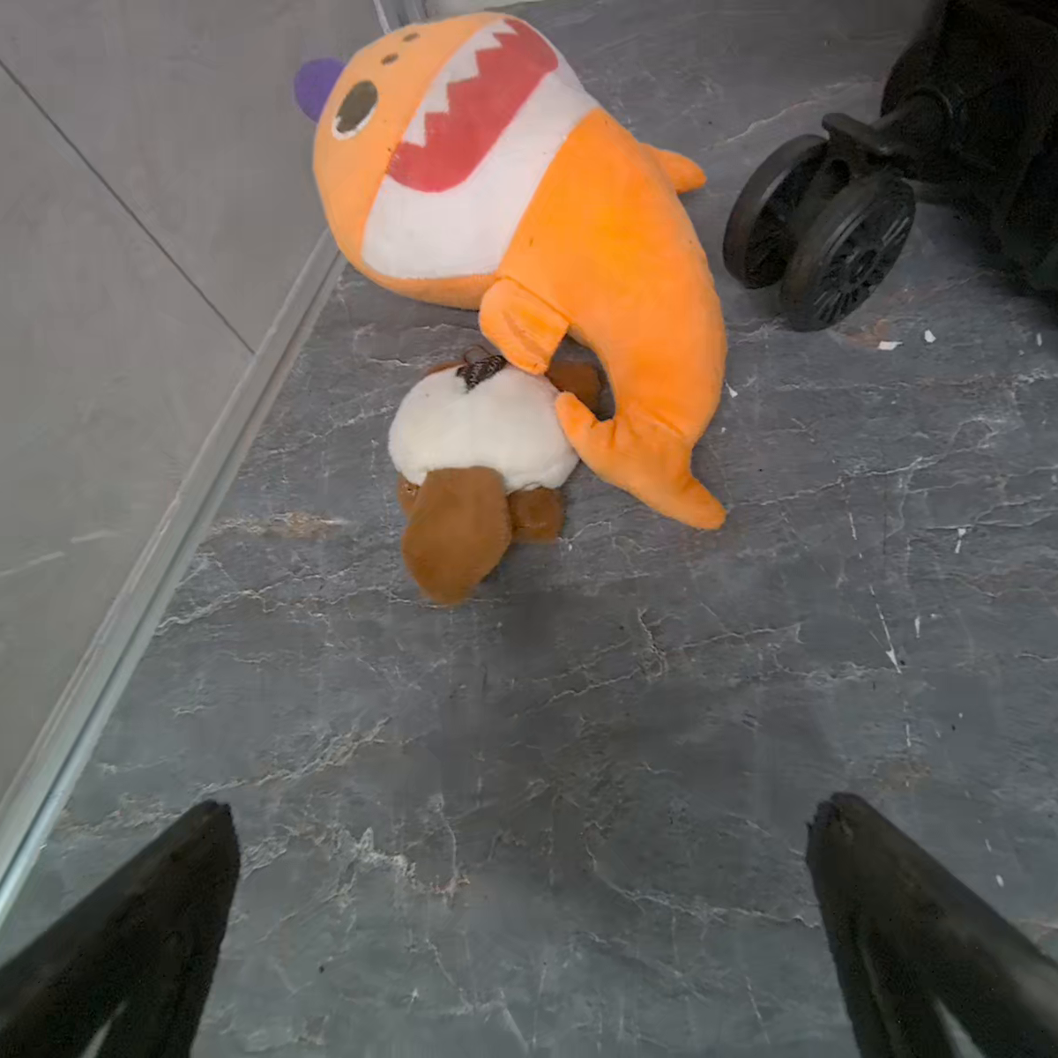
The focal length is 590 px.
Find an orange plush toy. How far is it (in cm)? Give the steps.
Position in the image: (500, 204)
Opposite edges: (348, 63), (721, 384)
Size in the image = √((721 - 348)² + (384 - 63)²) = 492 px
Physical size ≈ 18.7 cm
Distance = focal length · physical size / size in the image = 590 · 18.7 / 492 = 22.4 cm
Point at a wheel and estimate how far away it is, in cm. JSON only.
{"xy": [853, 240], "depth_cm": 20.1}
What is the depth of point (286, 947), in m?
0.184
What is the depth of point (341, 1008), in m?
0.173
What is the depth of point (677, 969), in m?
0.158
